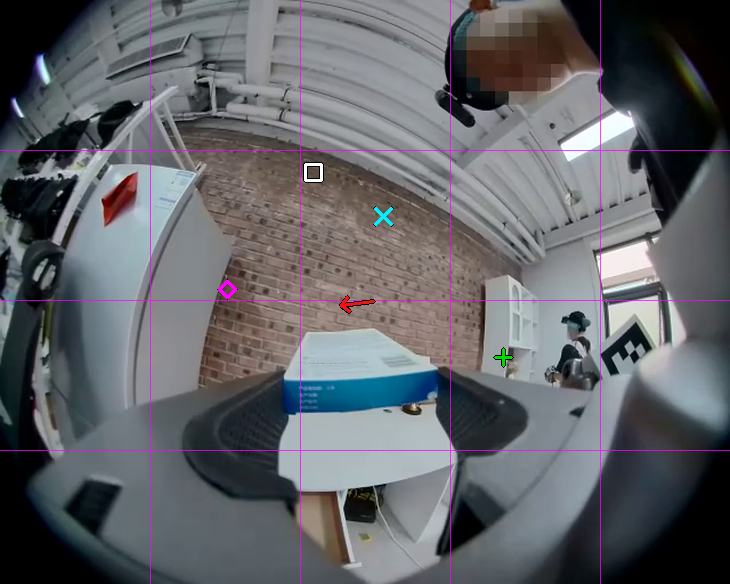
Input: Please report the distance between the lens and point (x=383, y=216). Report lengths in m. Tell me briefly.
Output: Seen from the camera, point (x=383, y=216) lies at a depth of 1.278 m.
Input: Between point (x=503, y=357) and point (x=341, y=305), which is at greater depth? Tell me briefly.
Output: Of the pair point (x=503, y=357) and point (x=341, y=305), the one farther out is point (x=503, y=357).
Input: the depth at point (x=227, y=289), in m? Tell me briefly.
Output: Looking through the camera, point (x=227, y=289) is about 0.801 m away.
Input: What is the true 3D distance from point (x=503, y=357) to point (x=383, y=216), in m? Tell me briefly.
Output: The real-world distance between point (x=503, y=357) and point (x=383, y=216) is approximately 1.579 m.
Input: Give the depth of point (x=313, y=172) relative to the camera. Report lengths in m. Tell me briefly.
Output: Looking through the camera, point (x=313, y=172) is about 1.103 m away.
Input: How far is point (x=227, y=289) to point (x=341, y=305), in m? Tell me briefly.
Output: The straight-line distance between point (x=227, y=289) and point (x=341, y=305) is 0.664 m.
